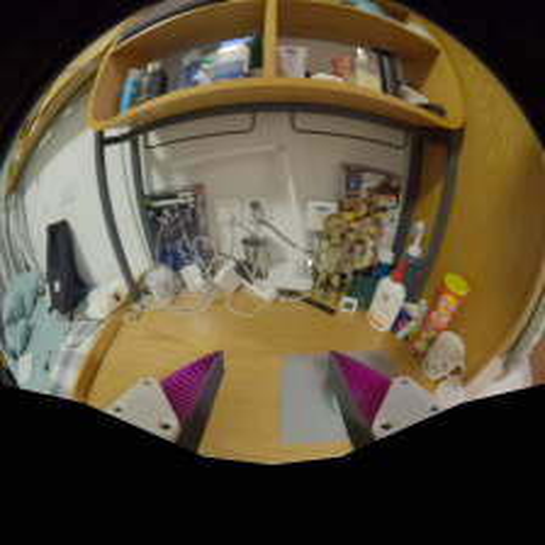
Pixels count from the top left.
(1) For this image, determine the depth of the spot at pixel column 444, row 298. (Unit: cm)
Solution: 34
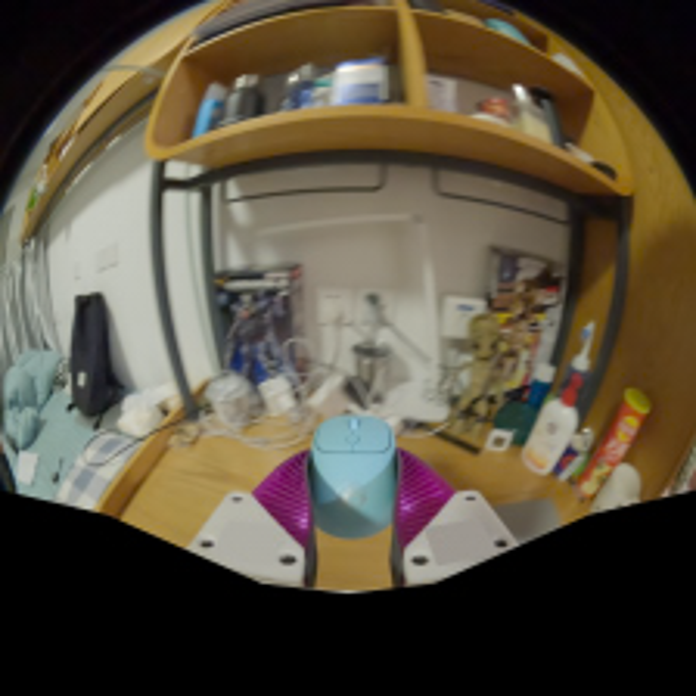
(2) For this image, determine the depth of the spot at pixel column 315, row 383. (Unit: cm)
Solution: 66
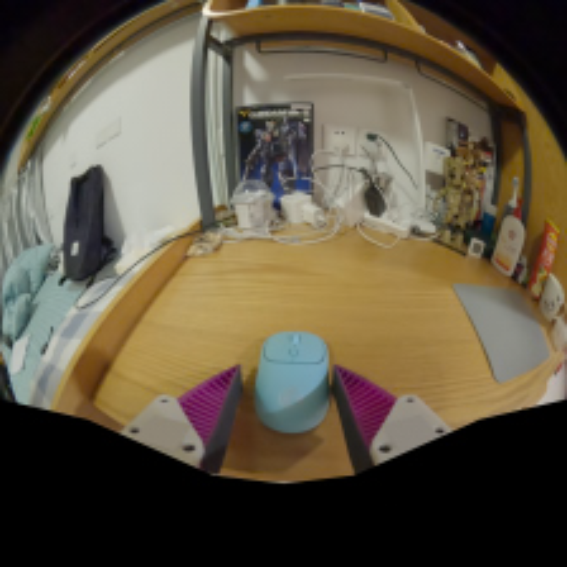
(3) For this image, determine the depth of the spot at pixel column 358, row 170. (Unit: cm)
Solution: 52
